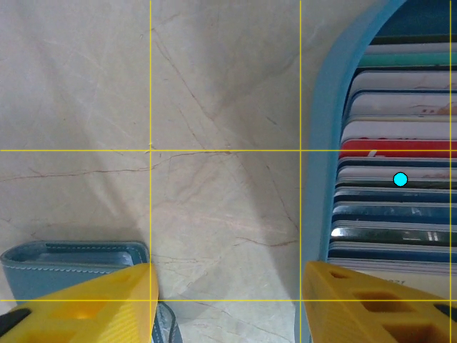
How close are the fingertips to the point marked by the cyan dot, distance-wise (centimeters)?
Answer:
6.5
